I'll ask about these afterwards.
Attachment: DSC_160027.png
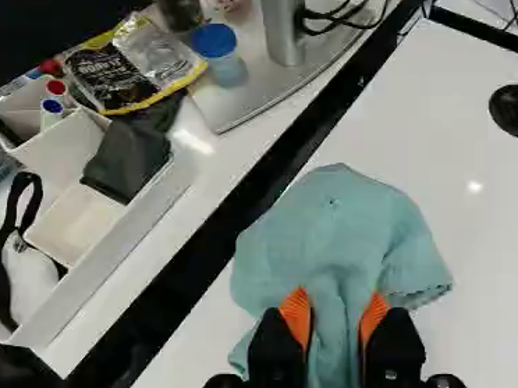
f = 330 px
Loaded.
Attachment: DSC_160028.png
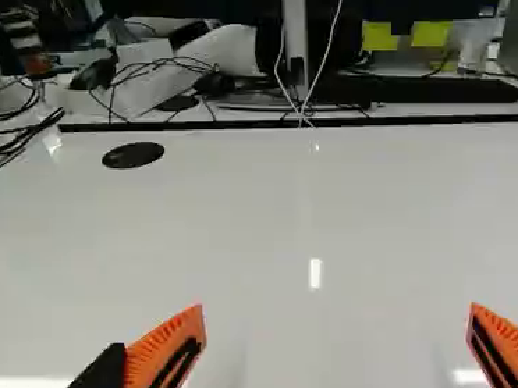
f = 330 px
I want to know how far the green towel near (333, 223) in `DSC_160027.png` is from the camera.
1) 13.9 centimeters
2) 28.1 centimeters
1)

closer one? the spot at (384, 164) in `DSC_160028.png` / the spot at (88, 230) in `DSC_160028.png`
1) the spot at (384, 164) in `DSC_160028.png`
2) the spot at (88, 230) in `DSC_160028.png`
2)

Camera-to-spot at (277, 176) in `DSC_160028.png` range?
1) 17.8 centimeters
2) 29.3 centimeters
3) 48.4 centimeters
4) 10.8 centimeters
3)

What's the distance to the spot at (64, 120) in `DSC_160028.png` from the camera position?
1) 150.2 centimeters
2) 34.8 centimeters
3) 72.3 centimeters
3)

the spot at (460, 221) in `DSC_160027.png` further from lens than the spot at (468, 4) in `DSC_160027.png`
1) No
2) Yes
1)

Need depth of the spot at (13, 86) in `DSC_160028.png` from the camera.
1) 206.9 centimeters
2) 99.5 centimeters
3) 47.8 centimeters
2)

